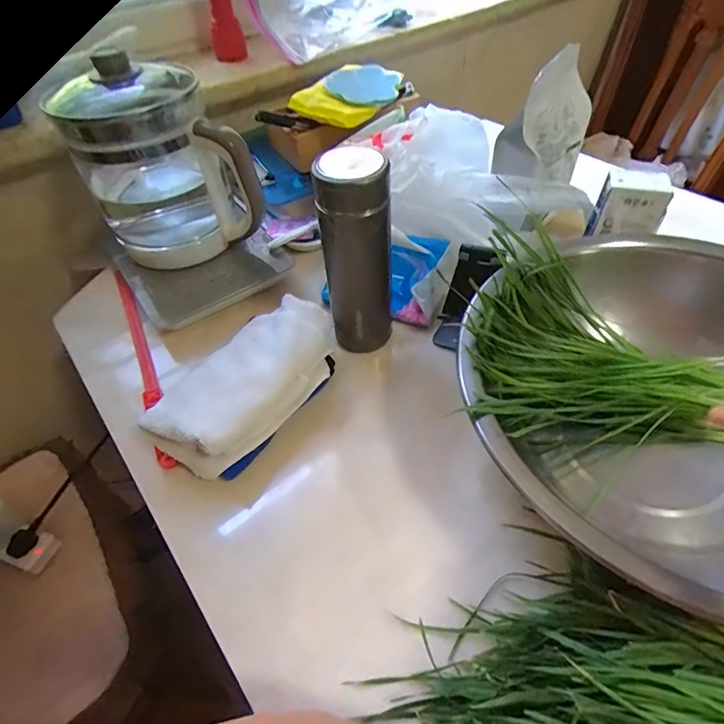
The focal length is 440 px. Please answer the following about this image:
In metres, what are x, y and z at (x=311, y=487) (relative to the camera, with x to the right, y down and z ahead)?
(-0.045, 0.112, 0.392)

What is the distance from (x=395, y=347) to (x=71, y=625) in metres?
0.566

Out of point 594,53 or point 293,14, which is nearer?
point 293,14

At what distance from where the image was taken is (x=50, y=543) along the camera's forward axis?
0.657 metres

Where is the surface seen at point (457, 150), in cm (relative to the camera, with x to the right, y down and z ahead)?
(12.3, -27.2, 56.7)

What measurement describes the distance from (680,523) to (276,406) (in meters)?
0.343

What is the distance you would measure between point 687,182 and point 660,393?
1.049m

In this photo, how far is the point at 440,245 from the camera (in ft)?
1.624

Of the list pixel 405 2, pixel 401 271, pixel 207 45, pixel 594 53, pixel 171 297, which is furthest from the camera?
pixel 594 53

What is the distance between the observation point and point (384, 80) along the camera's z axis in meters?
0.615

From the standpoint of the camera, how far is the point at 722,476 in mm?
364

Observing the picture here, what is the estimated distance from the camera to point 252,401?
0.379 metres

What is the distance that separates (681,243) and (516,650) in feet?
1.278

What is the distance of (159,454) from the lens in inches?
15.37

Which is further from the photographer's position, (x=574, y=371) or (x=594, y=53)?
(x=594, y=53)

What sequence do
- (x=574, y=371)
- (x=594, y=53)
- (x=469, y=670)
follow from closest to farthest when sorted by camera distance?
(x=469, y=670)
(x=574, y=371)
(x=594, y=53)

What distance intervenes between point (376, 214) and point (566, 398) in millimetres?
217

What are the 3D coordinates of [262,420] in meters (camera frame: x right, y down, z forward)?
(-0.087, 0.051, 0.386)

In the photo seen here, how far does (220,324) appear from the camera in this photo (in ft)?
1.774

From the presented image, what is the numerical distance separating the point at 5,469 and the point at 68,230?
1.418ft

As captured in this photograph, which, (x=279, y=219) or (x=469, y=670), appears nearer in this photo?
(x=469, y=670)

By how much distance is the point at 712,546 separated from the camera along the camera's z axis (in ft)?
1.085

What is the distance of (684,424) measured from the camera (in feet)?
1.258
